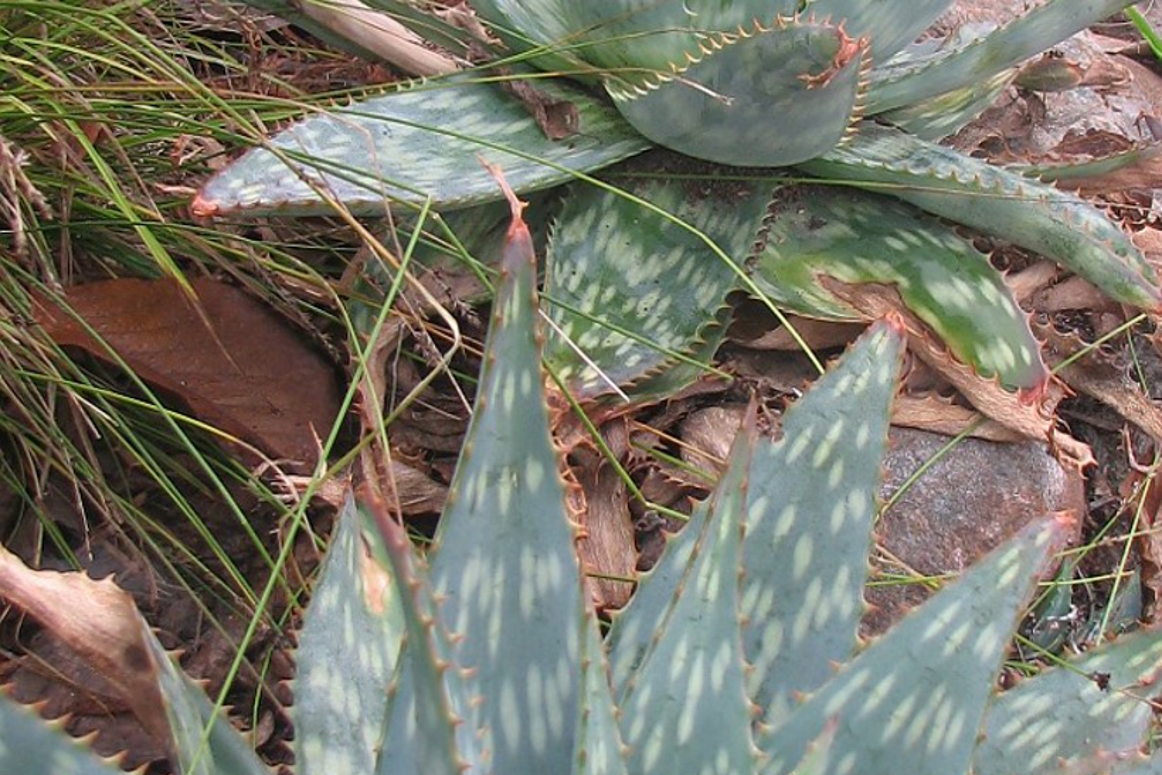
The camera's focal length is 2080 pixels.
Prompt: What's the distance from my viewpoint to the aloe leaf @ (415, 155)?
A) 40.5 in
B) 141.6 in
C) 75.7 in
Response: A)

